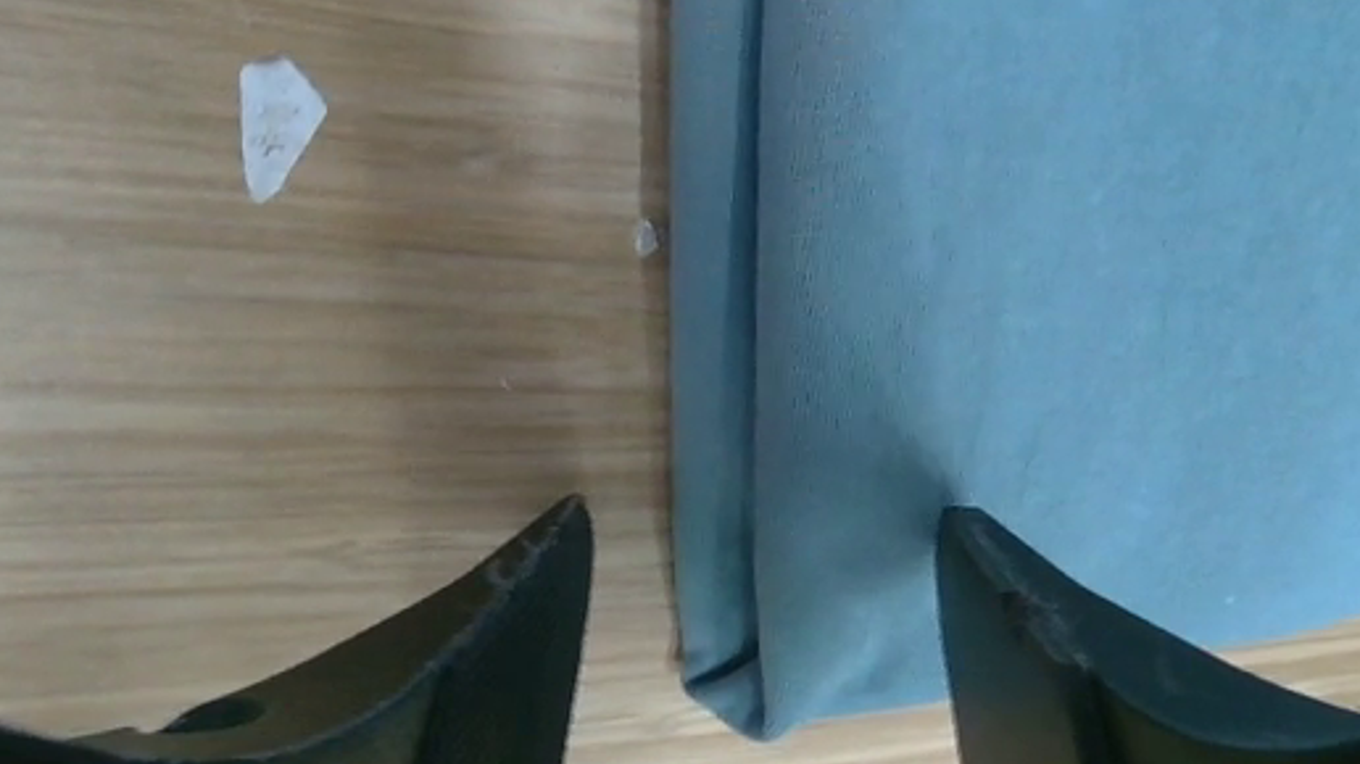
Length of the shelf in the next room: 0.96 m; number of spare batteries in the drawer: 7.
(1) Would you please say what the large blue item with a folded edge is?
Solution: It is a piece of folded blue cloth.
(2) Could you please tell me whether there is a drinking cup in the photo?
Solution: No, there is no drinking cup in view.
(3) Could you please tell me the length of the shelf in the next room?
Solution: 0.96 m
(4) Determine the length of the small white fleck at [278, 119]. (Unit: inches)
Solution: About 0.6 in
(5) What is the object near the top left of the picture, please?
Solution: A small white angular scrap
